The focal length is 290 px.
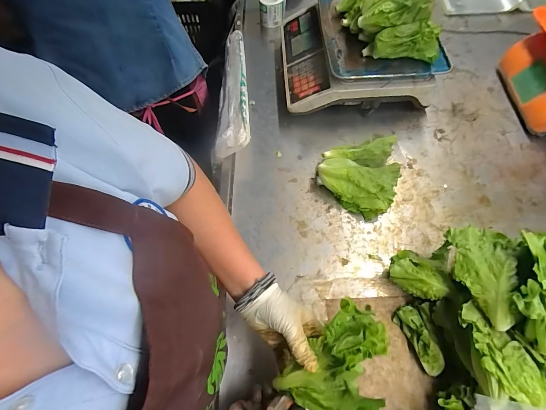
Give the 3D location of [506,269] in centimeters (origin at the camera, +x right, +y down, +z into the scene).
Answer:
(29.6, 8.2, 36.5)

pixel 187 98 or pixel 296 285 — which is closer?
pixel 296 285

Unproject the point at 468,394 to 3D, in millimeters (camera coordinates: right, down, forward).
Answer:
(251, 244, 370)

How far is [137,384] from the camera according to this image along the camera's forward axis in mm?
204

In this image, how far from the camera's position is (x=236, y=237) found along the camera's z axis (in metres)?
0.398

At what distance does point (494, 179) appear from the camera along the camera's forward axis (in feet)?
1.900

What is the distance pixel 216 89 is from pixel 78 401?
114.4 cm

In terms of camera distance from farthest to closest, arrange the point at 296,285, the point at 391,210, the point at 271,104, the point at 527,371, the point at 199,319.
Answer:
the point at 271,104 → the point at 391,210 → the point at 296,285 → the point at 527,371 → the point at 199,319

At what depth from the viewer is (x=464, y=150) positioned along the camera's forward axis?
0.609m

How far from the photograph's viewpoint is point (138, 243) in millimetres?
221

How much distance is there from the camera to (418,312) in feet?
1.488

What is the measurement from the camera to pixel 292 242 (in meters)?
0.535

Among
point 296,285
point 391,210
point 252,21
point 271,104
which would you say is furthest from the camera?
point 252,21

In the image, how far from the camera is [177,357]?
0.207 m

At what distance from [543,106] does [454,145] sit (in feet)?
0.603

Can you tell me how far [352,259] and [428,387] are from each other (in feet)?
0.699

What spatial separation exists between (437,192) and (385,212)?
120 millimetres

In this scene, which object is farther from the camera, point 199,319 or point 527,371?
point 527,371

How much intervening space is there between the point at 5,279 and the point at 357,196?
0.495 meters

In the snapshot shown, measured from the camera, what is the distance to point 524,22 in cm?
77.8

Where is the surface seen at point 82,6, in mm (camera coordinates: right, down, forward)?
(-365, -379, 551)

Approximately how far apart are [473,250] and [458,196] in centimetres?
19.7
